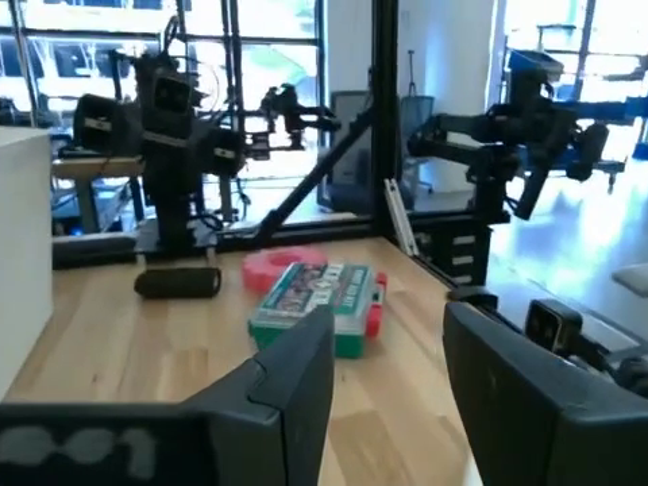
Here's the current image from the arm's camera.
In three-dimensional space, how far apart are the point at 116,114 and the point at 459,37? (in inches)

151.3 in.

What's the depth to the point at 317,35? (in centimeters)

350.4 cm.

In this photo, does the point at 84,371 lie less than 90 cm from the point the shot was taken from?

Yep.

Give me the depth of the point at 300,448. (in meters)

0.068 m.

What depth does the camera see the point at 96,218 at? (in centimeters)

198.6 cm.

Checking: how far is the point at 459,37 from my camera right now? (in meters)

3.699 m.

